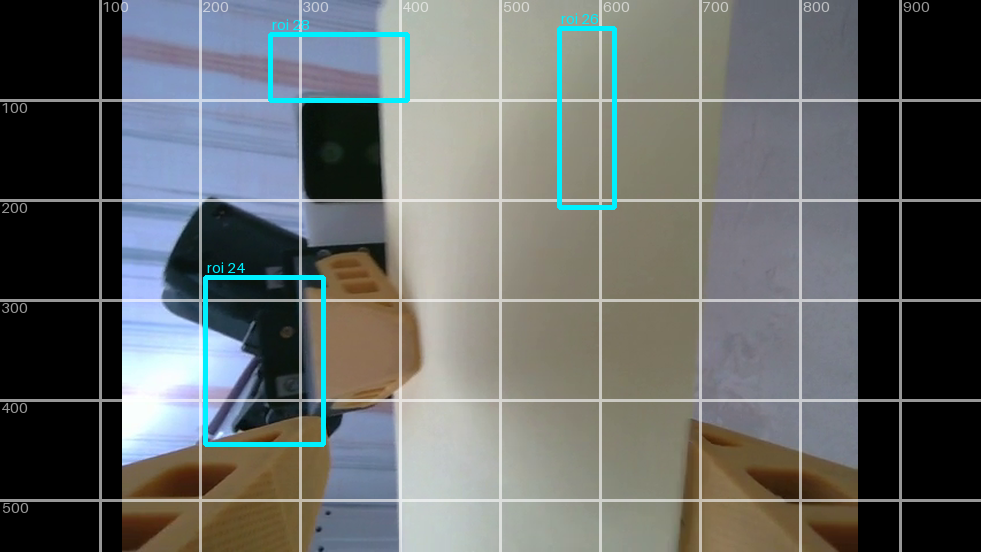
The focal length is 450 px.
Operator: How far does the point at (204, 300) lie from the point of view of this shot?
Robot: 23.6 centimetres
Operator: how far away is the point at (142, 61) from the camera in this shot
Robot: 62.4 centimetres
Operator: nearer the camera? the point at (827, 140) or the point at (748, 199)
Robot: the point at (827, 140)
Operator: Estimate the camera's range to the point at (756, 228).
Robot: 31.9 centimetres
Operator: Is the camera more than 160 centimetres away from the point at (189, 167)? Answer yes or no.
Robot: no
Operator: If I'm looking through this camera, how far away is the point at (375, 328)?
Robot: 12.2 centimetres
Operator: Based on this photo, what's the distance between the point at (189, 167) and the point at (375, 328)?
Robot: 69.6 centimetres
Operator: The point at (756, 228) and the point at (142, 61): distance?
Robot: 78.2 centimetres
